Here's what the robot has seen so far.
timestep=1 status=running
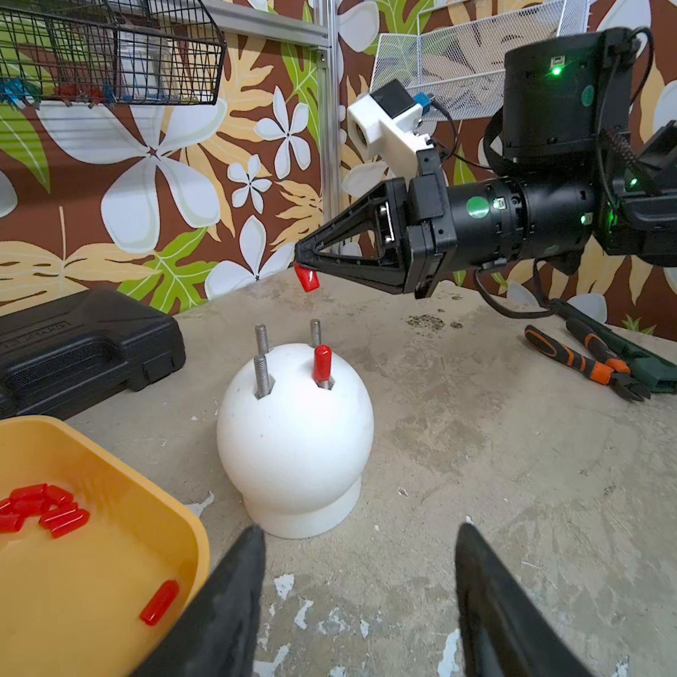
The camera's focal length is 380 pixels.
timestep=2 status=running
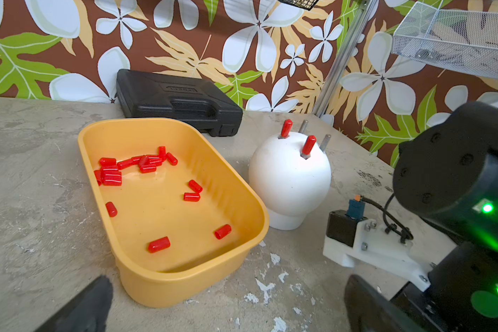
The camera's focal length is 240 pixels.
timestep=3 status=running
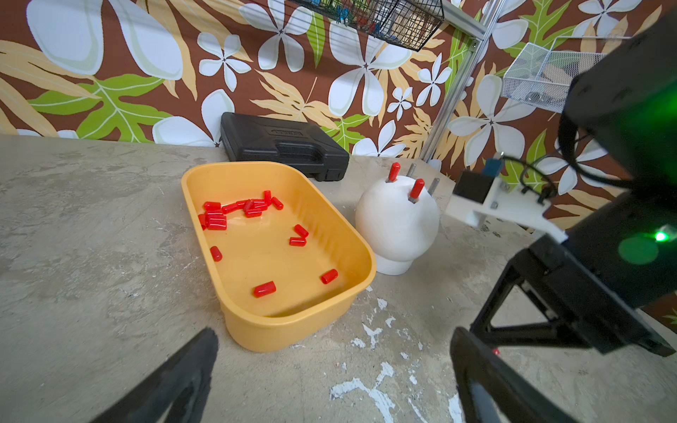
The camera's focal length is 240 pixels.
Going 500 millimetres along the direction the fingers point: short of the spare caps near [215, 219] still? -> No.
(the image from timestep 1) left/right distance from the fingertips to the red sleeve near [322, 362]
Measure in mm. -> It comes to 27 millimetres left.
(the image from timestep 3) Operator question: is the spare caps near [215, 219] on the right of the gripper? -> No.
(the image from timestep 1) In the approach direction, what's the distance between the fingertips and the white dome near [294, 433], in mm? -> 133 millimetres or so.
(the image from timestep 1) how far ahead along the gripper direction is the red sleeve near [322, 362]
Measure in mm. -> Approx. 157 millimetres.
